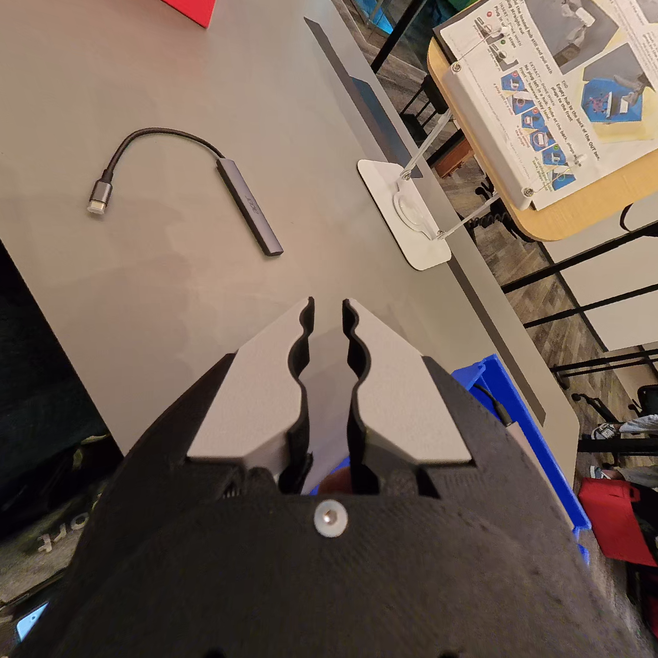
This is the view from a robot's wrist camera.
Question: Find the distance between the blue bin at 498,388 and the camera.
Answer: approximately 31.7 centimeters

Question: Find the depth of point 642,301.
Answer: approximately 328.9 centimeters

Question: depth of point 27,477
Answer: approximately 42.3 centimeters

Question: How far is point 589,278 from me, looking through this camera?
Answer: approximately 359.2 centimeters

